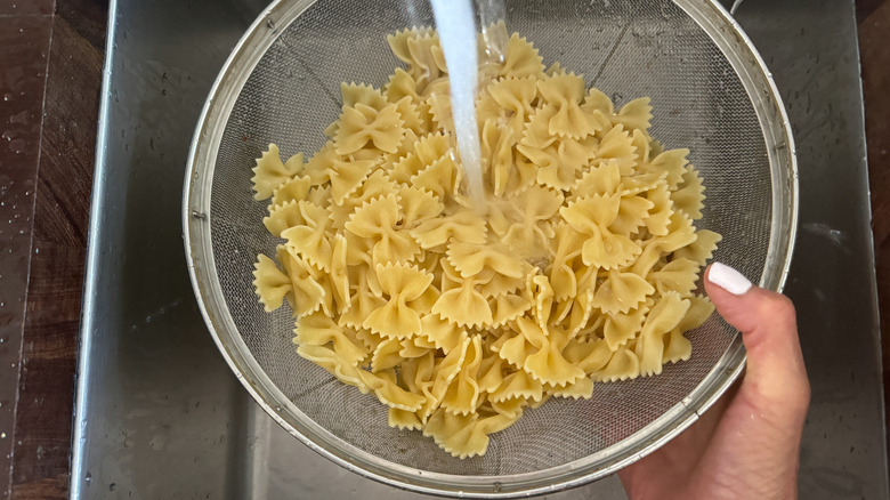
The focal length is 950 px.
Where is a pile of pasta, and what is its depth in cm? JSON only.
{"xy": [476, 268], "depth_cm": 36.8}
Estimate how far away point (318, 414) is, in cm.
36.5
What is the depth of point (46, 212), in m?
0.37
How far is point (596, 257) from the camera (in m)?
0.36
